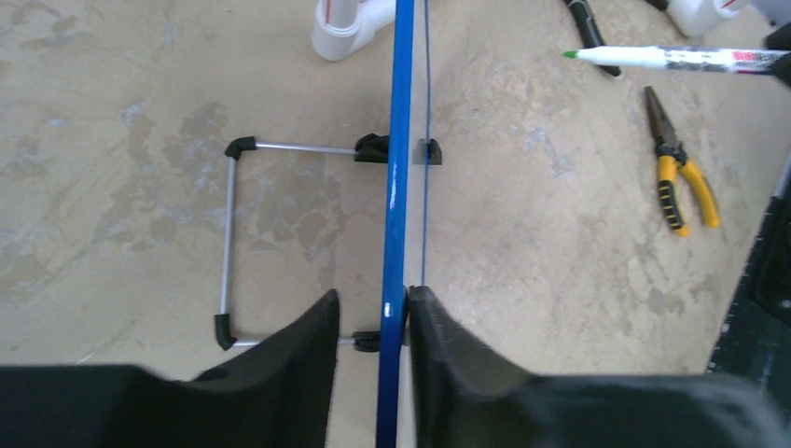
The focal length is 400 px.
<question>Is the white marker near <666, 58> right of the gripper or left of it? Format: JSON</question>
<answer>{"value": "right"}</answer>
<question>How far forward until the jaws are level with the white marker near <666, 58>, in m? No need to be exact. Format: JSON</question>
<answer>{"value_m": 0.10}</answer>
